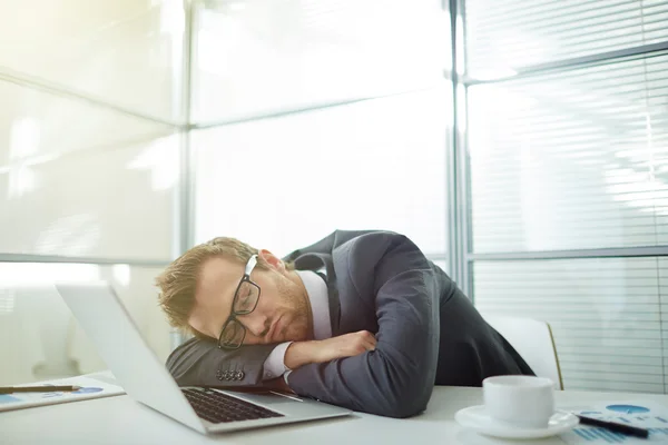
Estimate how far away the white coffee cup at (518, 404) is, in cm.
78.9
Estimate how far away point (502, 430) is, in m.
0.806
